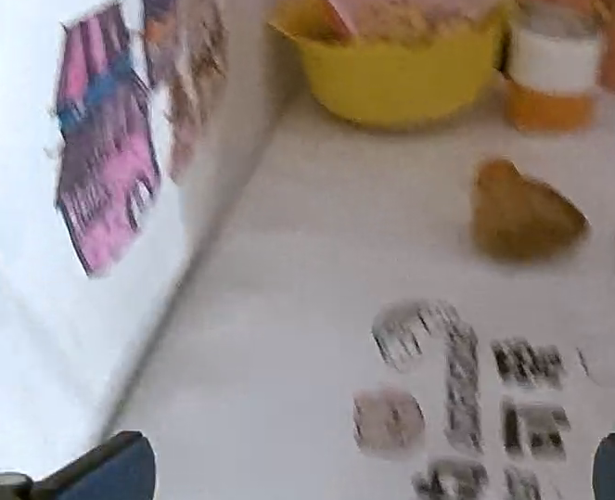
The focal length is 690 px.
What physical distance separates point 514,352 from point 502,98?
1.173 ft

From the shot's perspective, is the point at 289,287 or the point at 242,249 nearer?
the point at 289,287

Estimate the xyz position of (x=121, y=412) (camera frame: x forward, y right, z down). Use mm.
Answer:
(332, -95, 81)

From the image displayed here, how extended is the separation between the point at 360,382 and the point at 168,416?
0.099 metres

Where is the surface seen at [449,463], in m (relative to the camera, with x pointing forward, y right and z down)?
(0.298, 0.064, 0.097)

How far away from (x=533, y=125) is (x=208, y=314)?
0.343 metres

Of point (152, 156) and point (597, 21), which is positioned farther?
point (597, 21)

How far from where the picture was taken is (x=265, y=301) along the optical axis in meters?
0.402

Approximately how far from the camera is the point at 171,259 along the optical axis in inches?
13.98

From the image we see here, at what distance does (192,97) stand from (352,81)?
19.8cm

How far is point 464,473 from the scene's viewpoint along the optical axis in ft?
0.958

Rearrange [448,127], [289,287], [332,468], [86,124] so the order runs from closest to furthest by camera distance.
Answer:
[86,124] → [332,468] → [289,287] → [448,127]

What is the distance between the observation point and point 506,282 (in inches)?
16.06

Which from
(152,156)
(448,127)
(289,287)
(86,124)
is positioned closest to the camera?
(86,124)

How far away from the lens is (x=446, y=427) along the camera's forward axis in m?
0.317

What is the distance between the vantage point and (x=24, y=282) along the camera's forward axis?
24.4 cm

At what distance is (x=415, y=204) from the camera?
0.488m

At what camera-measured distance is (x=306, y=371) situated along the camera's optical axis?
35.3 centimetres

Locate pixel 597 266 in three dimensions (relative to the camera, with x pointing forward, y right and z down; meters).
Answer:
(0.418, 0.187, 0.010)

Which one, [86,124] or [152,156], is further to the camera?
[152,156]

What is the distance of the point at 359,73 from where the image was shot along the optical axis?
0.531 m

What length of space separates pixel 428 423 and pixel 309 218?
0.650 ft

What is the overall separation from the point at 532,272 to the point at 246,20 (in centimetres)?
27.7
